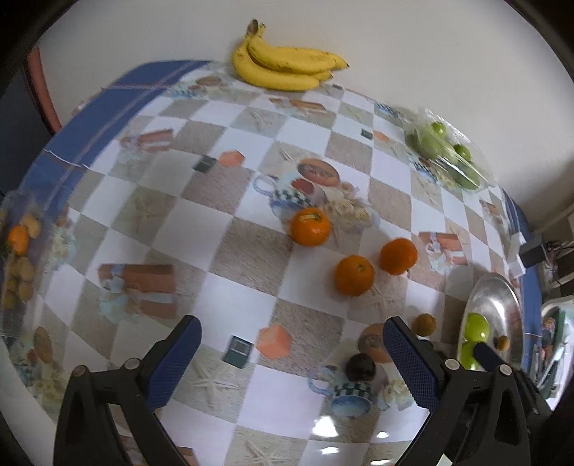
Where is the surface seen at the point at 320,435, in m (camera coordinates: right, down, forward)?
(0.027, 0.167, 0.148)

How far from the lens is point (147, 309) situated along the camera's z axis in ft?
0.535

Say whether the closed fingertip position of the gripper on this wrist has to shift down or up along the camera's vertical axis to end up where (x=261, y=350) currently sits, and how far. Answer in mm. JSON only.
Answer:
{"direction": "down", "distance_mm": 47}

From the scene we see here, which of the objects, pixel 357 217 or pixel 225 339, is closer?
pixel 225 339

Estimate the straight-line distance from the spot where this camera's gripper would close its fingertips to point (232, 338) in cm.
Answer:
7.3

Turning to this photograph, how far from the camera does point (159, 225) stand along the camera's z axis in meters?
0.193

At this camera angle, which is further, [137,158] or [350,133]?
[350,133]

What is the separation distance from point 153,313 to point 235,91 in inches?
13.80

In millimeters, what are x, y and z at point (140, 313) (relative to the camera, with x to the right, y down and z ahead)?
(-135, 55, 160)

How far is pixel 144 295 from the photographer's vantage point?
16.6 centimetres

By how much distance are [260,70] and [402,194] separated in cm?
31.4

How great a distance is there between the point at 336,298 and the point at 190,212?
0.166 metres

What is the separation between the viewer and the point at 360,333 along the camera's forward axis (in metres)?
0.191

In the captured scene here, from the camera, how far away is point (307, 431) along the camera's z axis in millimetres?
148

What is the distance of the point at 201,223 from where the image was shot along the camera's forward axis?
20.2cm

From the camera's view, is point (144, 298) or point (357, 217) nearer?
point (144, 298)

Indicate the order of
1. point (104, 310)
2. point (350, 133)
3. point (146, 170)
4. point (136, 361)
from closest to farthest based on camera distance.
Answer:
point (136, 361), point (104, 310), point (146, 170), point (350, 133)

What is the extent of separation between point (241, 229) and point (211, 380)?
142 mm

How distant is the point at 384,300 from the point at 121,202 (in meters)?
0.307

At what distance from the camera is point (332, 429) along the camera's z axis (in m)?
0.151

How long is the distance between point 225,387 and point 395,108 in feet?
1.815

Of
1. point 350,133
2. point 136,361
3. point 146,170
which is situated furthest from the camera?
point 350,133

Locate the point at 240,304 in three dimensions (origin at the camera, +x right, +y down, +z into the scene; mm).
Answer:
(-43, 44, 182)

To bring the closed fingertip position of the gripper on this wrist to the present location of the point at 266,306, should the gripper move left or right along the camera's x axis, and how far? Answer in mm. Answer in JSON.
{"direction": "left", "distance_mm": 21}

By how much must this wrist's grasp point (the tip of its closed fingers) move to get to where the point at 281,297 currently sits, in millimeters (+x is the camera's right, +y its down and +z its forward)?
(-8, 5, 60)

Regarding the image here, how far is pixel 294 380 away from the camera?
165 millimetres

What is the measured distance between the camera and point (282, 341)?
17.7cm
